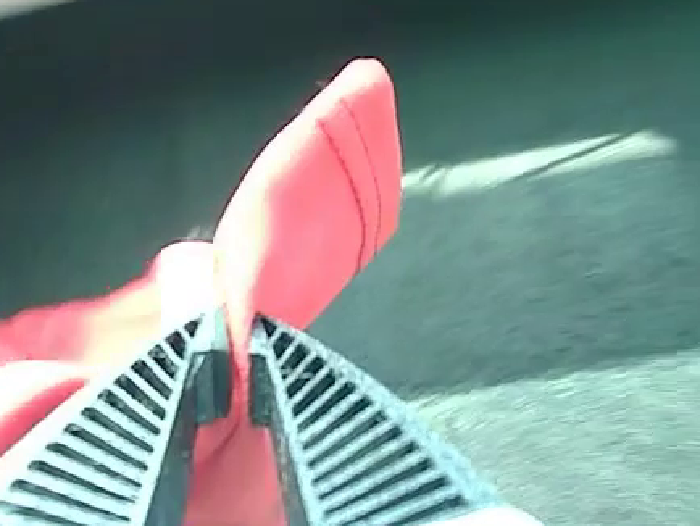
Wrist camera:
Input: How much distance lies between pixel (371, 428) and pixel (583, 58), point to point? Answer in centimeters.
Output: 37.4cm
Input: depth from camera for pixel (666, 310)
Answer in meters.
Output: 0.375m
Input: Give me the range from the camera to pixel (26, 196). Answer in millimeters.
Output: 433mm
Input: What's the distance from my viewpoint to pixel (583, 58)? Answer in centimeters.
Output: 42.5cm
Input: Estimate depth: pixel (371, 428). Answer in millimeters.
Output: 103mm
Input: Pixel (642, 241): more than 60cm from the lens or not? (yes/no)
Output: no
